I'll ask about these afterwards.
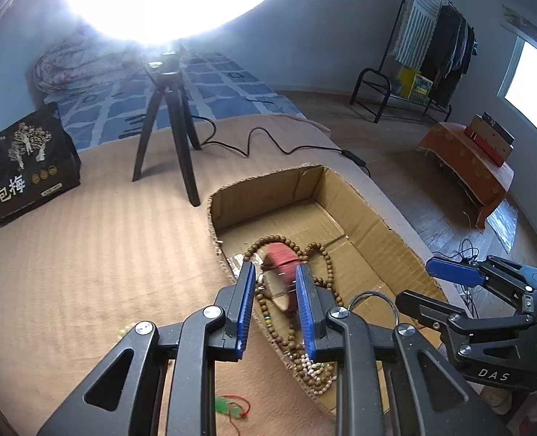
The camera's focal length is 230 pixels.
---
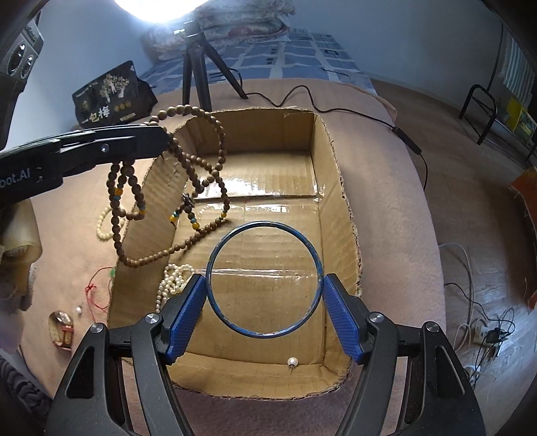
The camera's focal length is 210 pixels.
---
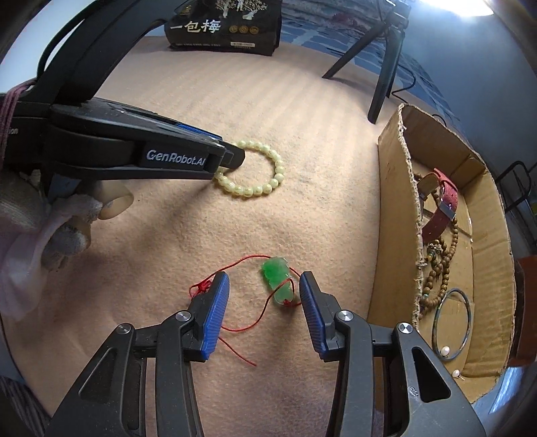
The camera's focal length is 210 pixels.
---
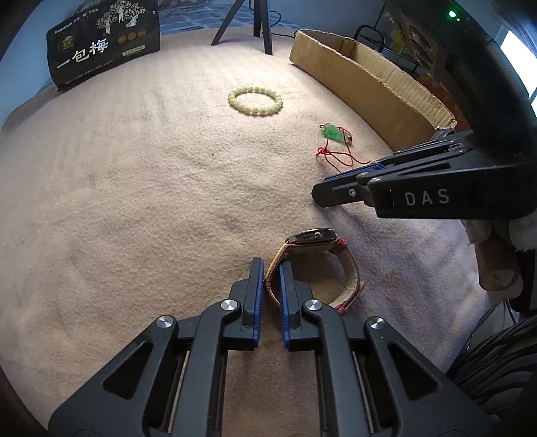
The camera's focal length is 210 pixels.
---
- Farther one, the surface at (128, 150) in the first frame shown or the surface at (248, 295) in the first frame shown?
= surface at (128, 150) in the first frame shown
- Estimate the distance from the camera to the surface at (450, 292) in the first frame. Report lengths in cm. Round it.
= 26
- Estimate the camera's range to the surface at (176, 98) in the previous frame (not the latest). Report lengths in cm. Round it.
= 21
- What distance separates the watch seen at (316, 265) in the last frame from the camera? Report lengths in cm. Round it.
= 13
